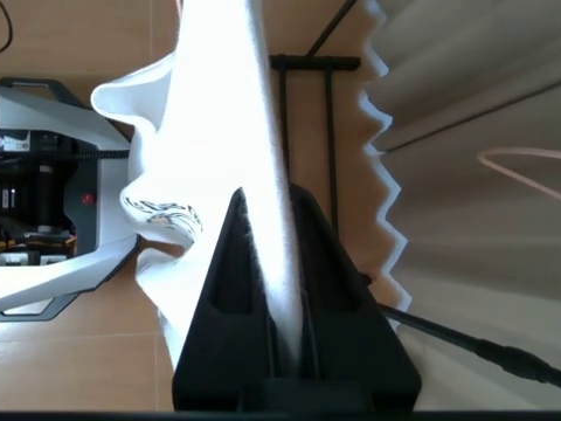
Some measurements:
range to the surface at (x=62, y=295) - 0.84 metres
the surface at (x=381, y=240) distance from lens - 1.35 metres
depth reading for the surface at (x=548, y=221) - 0.80 metres
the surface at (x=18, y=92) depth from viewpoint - 0.84 metres
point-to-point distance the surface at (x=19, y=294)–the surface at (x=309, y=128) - 0.99 metres
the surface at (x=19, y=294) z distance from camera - 0.80 metres
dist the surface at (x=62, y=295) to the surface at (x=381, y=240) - 1.02 metres
